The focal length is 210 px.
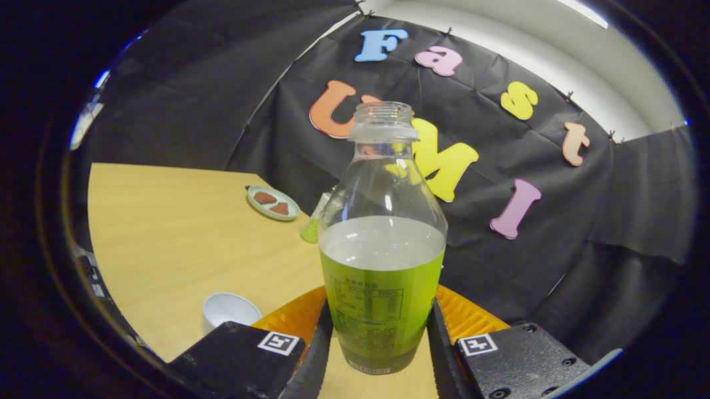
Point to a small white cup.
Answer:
(229, 310)

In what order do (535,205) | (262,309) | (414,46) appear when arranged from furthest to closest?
(414,46) > (535,205) > (262,309)

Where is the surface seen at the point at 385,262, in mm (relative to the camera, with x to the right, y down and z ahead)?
(13, 31, 87)

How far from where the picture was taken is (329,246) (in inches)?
3.83

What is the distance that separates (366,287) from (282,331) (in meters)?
0.06

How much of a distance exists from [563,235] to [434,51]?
1183mm

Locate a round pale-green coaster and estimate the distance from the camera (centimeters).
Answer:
(274, 203), 74.2 centimeters

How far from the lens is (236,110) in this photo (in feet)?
2.69

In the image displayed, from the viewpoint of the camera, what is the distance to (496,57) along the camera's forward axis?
0.67 metres

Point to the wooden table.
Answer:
(172, 242)

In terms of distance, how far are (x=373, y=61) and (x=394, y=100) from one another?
0.30 metres

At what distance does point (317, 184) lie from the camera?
0.87 meters

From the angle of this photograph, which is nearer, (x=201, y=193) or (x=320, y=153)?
(x=201, y=193)

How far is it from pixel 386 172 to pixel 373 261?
4.7 cm

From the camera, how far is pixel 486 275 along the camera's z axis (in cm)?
69.2

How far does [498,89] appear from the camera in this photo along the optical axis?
68.1cm

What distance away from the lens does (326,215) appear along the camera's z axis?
107 mm

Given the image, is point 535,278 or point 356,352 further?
point 535,278

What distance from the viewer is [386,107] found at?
0.10 m

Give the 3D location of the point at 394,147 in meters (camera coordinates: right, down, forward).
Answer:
(0.019, -0.029, 0.101)
